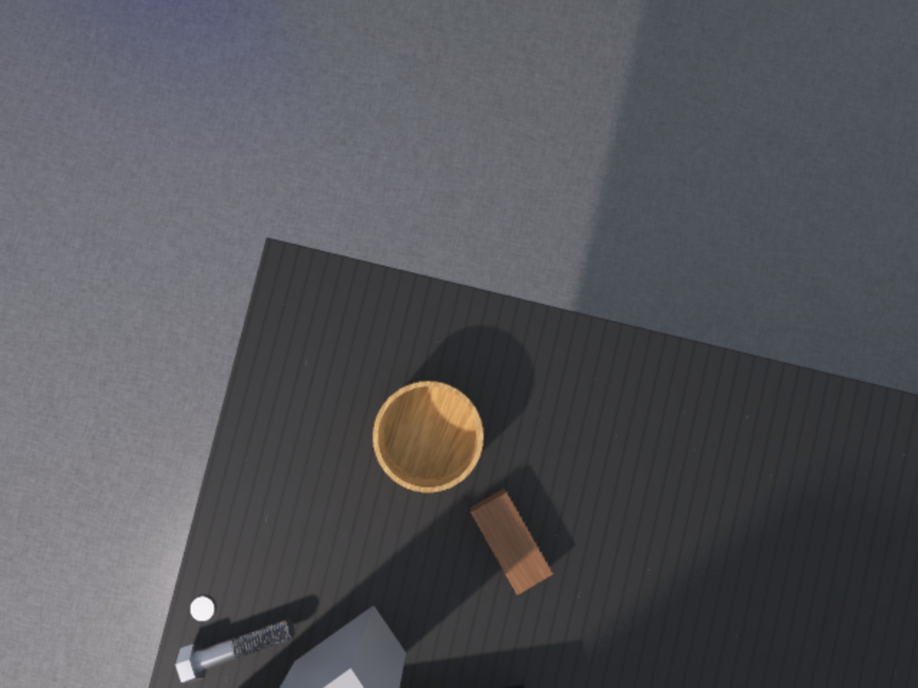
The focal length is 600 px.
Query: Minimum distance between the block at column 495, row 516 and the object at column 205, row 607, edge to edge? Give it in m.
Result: 0.284 m
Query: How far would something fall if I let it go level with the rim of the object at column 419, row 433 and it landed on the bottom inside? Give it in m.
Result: 0.044 m
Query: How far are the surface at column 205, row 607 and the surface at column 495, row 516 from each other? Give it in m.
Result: 0.315 m
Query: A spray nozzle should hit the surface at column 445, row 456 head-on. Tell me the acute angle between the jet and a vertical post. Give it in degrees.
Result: 0°
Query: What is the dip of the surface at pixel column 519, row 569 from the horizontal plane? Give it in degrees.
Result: 0°
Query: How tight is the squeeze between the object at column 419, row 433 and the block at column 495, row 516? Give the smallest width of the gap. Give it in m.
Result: 0.036 m
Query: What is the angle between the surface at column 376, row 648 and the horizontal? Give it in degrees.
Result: 90°
